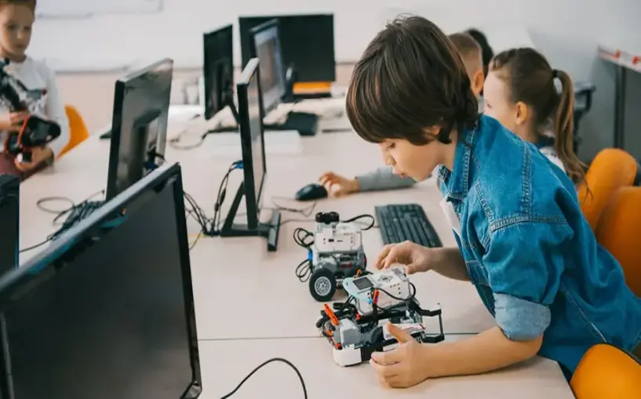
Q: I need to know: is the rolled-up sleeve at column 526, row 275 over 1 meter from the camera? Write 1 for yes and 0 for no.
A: 1
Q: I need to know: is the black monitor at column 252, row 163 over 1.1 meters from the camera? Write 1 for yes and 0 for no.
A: 1
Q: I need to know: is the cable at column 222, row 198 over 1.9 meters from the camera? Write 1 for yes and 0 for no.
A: 1
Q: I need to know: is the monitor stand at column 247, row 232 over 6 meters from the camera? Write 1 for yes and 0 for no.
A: 0
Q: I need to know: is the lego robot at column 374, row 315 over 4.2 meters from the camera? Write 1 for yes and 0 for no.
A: 0
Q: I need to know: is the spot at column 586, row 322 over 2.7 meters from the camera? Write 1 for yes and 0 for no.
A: 0
